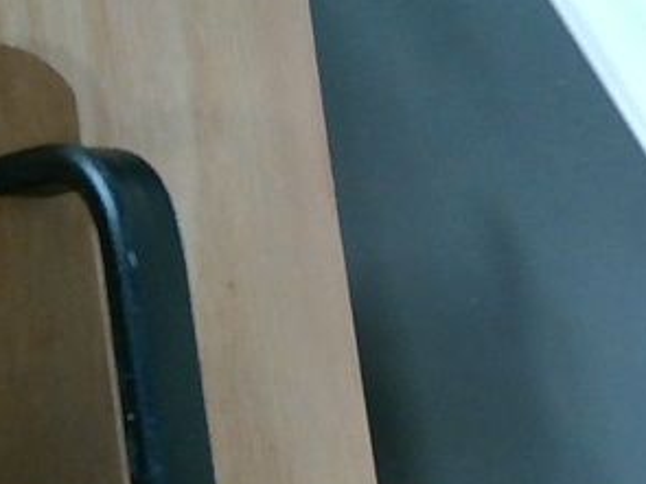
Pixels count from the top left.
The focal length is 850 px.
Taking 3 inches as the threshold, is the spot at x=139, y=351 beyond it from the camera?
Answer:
Yes.
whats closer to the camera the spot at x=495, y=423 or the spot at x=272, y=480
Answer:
The spot at x=272, y=480.
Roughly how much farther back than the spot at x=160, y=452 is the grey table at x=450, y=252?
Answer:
10.8 inches.
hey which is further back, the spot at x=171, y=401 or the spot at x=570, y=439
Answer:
The spot at x=570, y=439.
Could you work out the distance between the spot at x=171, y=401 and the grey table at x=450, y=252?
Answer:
11.2 inches.
